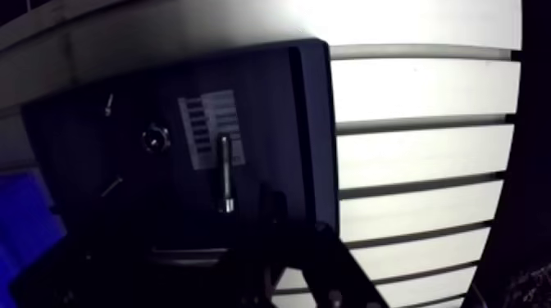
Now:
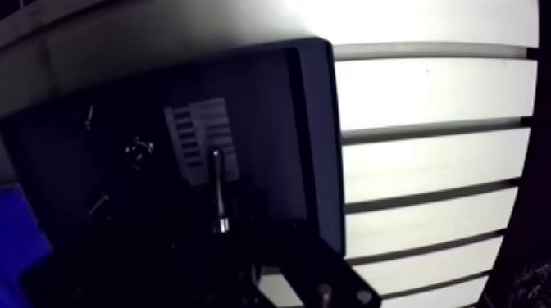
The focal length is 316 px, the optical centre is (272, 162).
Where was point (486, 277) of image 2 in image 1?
[474, 267]
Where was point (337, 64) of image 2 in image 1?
[333, 63]
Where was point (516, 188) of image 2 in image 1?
[501, 181]
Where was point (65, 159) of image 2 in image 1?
[82, 144]
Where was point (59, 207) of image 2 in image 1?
[74, 189]
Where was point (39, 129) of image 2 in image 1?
[58, 116]
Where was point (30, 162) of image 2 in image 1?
[48, 146]
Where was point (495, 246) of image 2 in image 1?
[483, 237]
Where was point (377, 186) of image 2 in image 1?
[369, 174]
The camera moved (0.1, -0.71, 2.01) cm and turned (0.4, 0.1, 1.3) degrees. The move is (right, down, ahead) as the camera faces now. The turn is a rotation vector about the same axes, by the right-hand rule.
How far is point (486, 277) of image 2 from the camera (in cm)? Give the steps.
Same point in image 1: (474, 267)
Lens distortion: too large to triangulate
Estimated depth ≈ 23.7 cm
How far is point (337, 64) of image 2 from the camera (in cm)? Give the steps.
Same point in image 1: (333, 63)
Lens distortion: too large to triangulate
Estimated depth ≈ 16.2 cm
